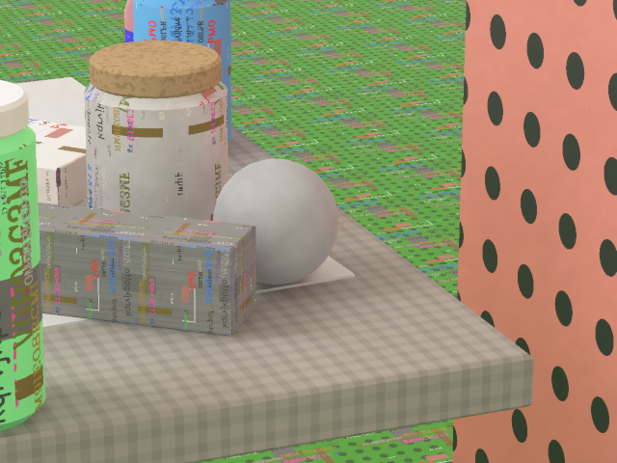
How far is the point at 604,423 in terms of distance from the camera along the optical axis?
4.814ft

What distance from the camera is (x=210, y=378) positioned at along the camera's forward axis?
3.354 feet

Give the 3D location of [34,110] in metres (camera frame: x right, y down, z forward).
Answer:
(-0.187, -0.082, 1.449)

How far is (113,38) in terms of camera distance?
4.634m

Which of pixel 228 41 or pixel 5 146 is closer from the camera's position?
pixel 5 146

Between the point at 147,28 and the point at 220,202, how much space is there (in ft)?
0.781

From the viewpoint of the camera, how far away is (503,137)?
1.558m

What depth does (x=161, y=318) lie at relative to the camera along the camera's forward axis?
1.076 m

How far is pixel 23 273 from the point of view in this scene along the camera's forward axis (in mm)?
944

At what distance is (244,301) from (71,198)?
209 mm

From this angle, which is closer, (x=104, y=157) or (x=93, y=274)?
(x=93, y=274)

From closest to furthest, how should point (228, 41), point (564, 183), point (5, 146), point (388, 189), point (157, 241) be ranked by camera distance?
point (5, 146) → point (157, 241) → point (228, 41) → point (564, 183) → point (388, 189)

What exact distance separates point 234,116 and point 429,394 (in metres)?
3.056

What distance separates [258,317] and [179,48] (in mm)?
192

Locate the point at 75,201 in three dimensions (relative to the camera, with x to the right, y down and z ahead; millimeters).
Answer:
(-138, -18, 1259)

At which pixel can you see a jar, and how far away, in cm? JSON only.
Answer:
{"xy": [156, 129], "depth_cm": 116.7}

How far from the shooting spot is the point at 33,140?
938 mm

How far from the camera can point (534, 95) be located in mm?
1505
